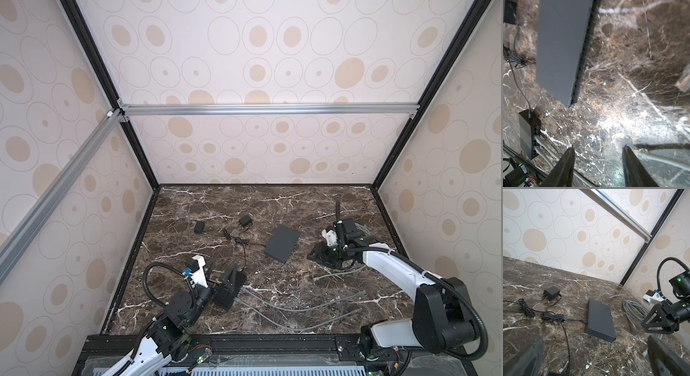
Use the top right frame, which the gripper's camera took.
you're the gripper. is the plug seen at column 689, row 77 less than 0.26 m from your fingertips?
Yes
